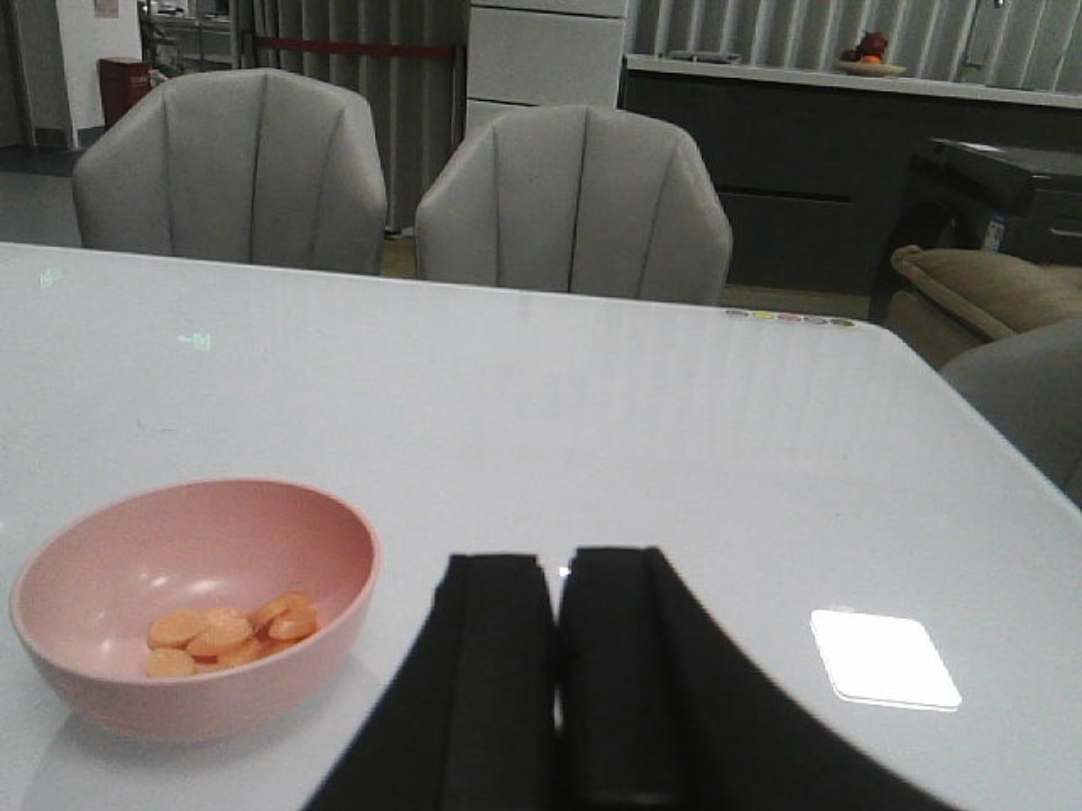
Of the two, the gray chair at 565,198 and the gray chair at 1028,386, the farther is the gray chair at 565,198.
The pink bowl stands 5.6 centimetres high.
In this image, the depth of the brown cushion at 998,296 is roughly 130.2 centimetres.
